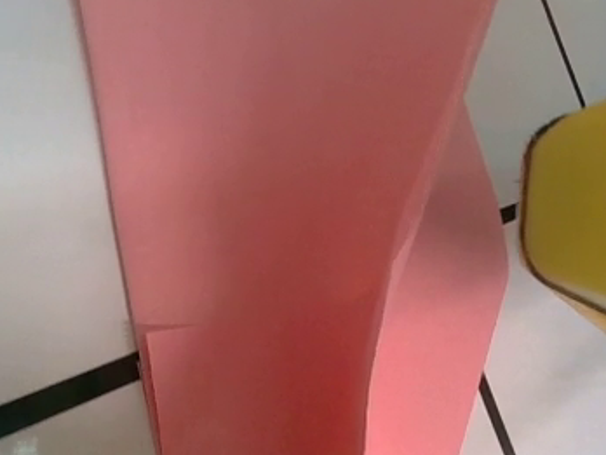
Need the closer of the spot at pixel [436, 264] and the spot at pixel [265, 433] to the camera. the spot at pixel [265, 433]
How much further from the camera does the spot at pixel [464, 337] appear to be than the spot at pixel [215, 112]? Use metres. ~0.024 m
For this image, determine the depth of the paper at [284, 232]. Use metres. ~0.124 m
Is the spot at pixel [54, 311] located more distant from the camera compared to the spot at pixel [495, 295]? nope
Depth reading at the spot at pixel [329, 427]? Use metres. ~0.116 m
